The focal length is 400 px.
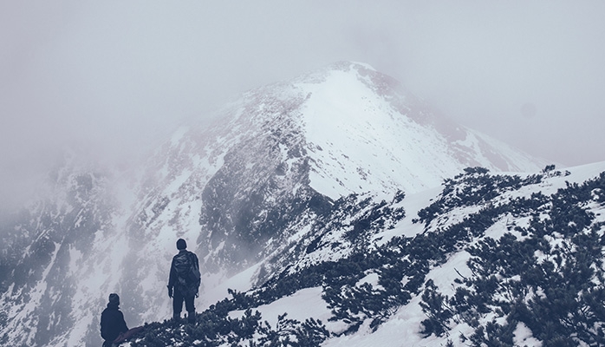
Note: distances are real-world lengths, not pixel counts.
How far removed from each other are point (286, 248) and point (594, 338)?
1758 inches

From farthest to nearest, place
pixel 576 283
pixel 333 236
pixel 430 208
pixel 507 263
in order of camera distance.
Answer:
1. pixel 333 236
2. pixel 430 208
3. pixel 507 263
4. pixel 576 283

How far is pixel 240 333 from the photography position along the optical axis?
33.7ft

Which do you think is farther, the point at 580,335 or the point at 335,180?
the point at 335,180

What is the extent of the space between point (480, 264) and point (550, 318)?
2799mm

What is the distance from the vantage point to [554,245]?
8.27 metres

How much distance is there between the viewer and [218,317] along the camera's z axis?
12078 mm

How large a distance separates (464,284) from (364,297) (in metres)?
2.49

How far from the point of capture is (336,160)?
77375 millimetres

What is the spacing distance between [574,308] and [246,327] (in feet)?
24.3

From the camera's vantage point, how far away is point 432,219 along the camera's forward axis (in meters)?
17.7

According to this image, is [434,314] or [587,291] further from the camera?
[434,314]

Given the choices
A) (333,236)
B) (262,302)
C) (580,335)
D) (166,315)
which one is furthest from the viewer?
(166,315)

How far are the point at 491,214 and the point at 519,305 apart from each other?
284 inches

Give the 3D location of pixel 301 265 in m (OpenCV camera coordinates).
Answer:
(-0.07, 5.02, 21.84)

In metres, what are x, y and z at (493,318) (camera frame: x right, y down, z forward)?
(3.01, 2.29, 6.33)

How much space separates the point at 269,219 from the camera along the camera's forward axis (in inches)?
2677

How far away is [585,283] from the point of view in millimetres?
6188

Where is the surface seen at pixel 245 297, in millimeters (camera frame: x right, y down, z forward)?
(-2117, 4639, 14992)

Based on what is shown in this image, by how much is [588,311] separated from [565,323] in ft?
1.13

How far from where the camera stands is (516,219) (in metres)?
11.3

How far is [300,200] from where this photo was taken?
2482 inches

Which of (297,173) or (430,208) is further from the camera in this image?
(297,173)
